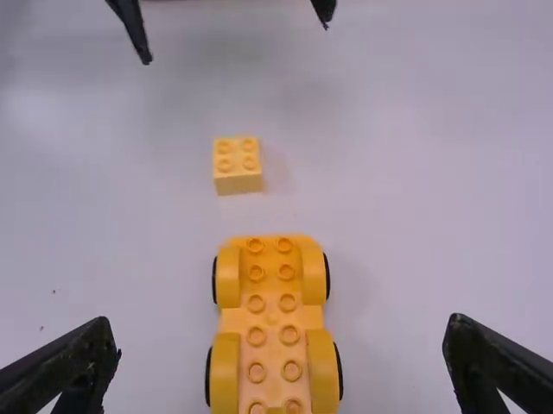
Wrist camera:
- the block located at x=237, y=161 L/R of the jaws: left
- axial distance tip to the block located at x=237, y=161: 147 millimeters
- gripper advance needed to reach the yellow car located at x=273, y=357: 41 millimeters
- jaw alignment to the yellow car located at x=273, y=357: left 3 millimeters; down 57 millimeters
